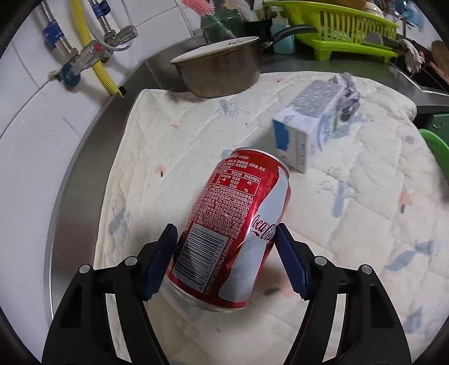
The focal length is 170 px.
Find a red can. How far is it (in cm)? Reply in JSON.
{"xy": [225, 243], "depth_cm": 9.2}
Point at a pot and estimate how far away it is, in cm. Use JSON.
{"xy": [226, 67], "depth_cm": 25.2}
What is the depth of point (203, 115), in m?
0.292
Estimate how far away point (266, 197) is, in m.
0.104
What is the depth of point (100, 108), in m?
0.213
